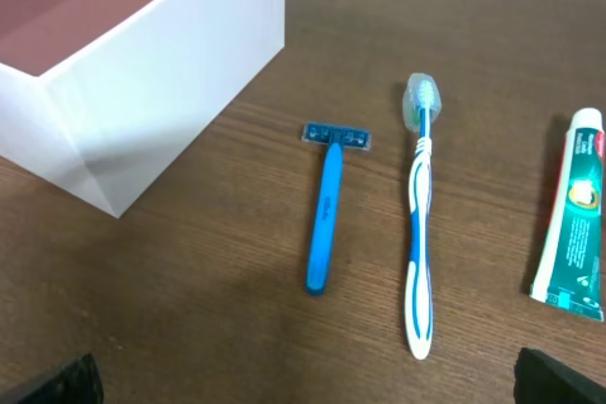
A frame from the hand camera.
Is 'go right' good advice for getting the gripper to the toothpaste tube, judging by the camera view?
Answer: yes
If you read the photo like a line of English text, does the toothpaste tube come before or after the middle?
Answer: after
